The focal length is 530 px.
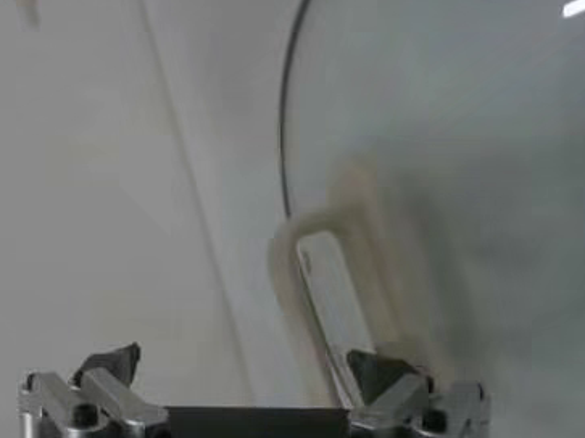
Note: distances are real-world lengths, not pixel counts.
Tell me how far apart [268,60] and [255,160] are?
8.8cm

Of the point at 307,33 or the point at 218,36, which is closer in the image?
the point at 307,33

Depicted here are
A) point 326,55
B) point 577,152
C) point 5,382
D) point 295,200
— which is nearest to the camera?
point 577,152

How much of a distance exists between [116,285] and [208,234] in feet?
0.375

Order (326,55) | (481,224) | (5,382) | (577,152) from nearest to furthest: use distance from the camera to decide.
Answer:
(577,152) < (481,224) < (326,55) < (5,382)

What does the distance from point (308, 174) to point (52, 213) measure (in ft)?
1.084

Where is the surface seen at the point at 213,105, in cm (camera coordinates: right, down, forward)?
(-6.8, -9.6, 44.6)

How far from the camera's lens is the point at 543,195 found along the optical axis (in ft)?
0.596

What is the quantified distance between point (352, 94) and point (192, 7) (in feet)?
0.732

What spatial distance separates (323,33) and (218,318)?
39.4 cm

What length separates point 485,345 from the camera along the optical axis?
9.05 inches

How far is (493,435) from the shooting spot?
0.243m

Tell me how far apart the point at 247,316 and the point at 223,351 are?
77 millimetres

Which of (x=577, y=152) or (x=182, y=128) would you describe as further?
(x=182, y=128)

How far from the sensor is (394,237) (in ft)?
0.900

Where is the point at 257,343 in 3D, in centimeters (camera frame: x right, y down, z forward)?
(-3.8, 12.8, 54.3)

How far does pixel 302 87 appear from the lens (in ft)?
0.985

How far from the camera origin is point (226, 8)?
14.22 inches

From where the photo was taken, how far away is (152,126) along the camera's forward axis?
0.563 metres

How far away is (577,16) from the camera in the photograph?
15.4 cm

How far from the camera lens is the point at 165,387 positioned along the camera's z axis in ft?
1.866

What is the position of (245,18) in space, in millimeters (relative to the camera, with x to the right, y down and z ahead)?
(-30, -127, 337)
